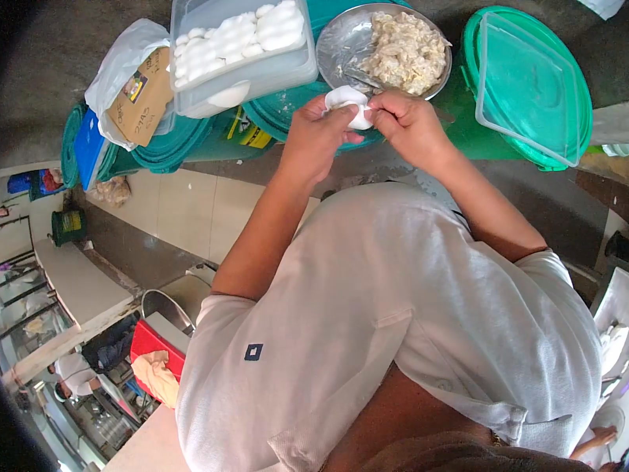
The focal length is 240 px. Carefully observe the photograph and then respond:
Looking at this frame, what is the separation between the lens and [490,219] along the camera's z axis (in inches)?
9.88

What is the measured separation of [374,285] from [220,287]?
0.758 feet

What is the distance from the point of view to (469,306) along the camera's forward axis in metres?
0.158

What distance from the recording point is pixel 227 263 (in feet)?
1.095

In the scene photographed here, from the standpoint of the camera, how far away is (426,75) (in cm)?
32.0

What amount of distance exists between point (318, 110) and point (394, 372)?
0.286 metres

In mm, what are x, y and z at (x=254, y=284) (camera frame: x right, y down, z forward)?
(-80, 64, 308)

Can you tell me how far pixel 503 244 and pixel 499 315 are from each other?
0.168 m

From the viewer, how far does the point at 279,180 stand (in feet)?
0.905

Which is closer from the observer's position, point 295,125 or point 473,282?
point 473,282

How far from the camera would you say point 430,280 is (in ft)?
0.613

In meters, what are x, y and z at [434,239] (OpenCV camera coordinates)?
(0.122, 0.005, 0.225)

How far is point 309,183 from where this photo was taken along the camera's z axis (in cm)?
29.5

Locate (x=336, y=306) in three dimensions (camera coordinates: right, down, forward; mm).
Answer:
(17, 59, 197)

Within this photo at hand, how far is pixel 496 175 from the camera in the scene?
1040 millimetres

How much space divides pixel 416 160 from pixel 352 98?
11.7 centimetres

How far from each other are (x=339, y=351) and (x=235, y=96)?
0.422 metres

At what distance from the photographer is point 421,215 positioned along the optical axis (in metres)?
0.259

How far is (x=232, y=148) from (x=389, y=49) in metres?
0.576
